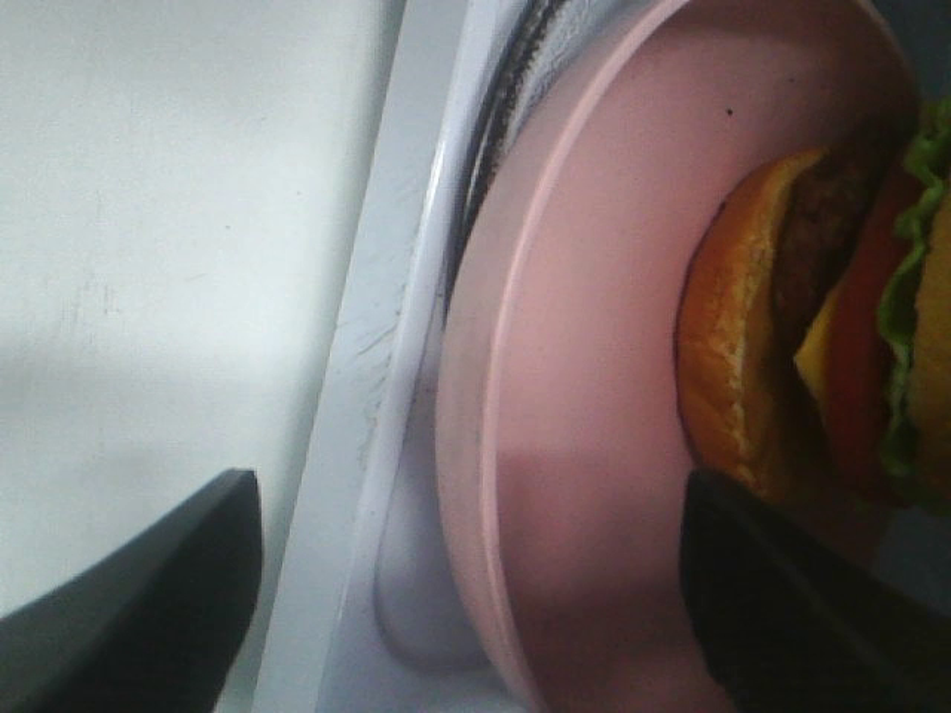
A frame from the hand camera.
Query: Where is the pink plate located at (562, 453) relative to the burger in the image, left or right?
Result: left
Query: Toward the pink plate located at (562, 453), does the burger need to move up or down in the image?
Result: down
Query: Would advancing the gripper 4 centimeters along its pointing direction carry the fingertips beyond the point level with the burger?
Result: no
